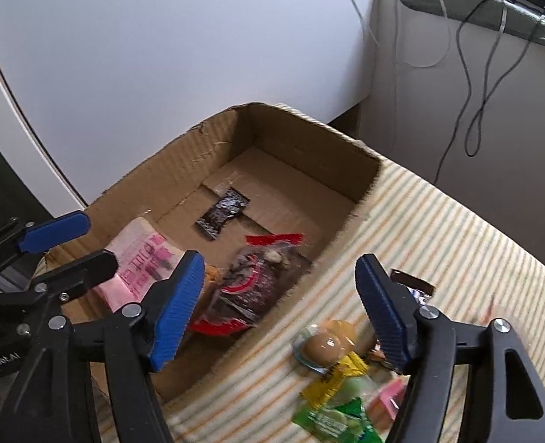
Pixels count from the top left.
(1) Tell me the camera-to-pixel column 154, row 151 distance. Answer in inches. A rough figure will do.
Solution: 12
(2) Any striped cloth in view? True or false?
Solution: True
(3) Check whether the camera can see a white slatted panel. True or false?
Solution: False
